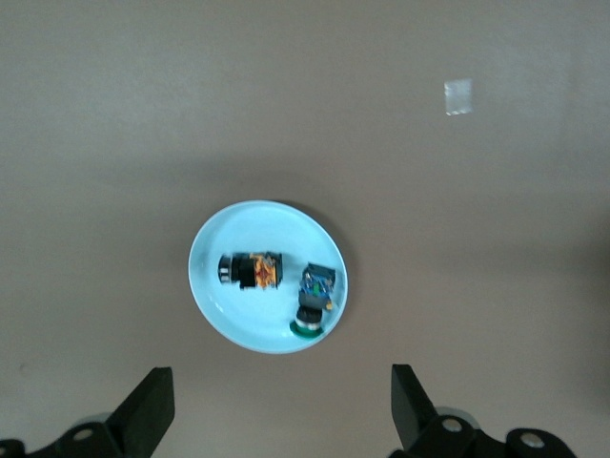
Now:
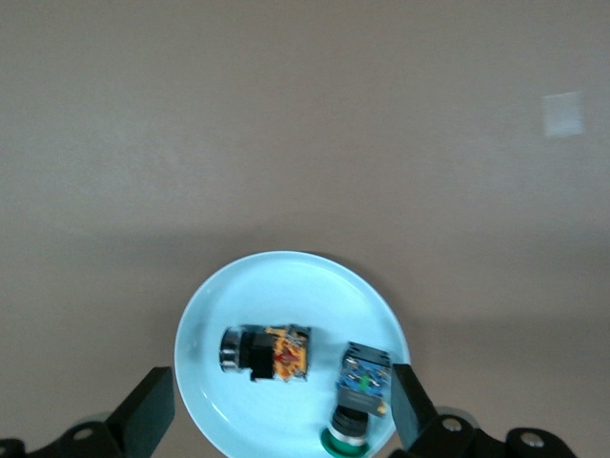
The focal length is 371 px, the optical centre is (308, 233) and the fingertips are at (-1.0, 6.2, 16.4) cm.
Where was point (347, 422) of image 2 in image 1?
[306, 314]
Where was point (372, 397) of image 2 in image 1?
[322, 299]
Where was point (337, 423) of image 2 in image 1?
[300, 315]
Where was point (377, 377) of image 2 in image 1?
[325, 286]
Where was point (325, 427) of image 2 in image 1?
[293, 319]
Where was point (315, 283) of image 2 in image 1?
[284, 223]
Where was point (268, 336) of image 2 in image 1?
[250, 260]
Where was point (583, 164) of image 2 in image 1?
[472, 134]
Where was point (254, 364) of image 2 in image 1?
[241, 278]
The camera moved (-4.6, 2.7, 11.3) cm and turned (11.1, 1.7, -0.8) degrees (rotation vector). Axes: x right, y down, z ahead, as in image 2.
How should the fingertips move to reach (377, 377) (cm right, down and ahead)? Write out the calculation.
Match in image 1: (325, 286)
Lens distortion: small
With the camera's turn undone = (325, 286) rotated by (-11.1, -1.7, 0.8) degrees = (313, 363)
Disparity in x = 313 - 377 = -64 px
Pixels from centre = 313 - 308 = 5 px
Depth = (focal length × move right - pixels from centre × move ahead) / disparity = (371 × (-4.6) - 5 × 11.3) / (-64) = (-1706.6 - 56.5) / (-64) = -1763.1 / (-64) = 27.5 cm
Right of the camera ≈ 5.3 cm
Down from the camera ≈ 10.7 cm
From the fingertips = (right, down, depth) - fingertips = (5.3, 10.7, 27.5) - (-1.0, 6.2, 16.4) = (6.3, 4.5, 11.1) cm
Between the fingers? no
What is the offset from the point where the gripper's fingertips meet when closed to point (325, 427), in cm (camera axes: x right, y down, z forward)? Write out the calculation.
Match in image 1: (293, 319)
Lens distortion: small
With the camera's turn undone = (293, 319) rotated by (-11.1, -1.7, 0.8) degrees = (279, 399)
Disparity in x = 279 - 325 = -46 px
Pixels from centre = 279 - 308 = -29 px
Depth = (focal length × move right - pixels from centre × move ahead) / disparity = (371 × (-4.6) - (-29) × 11.3) / (-46) = (-1706.6 - (-327.7)) / (-46) = -1378.9 / (-46) = 30.0 cm
Right of the camera ≈ 1.4 cm
Down from the camera ≈ 15.9 cm
From the fingertips = (right, down, depth) - fingertips = (1.4, 15.9, 30.0) - (-1.0, 6.2, 16.4) = (2.4, 9.7, 13.6) cm
Between the fingers? no
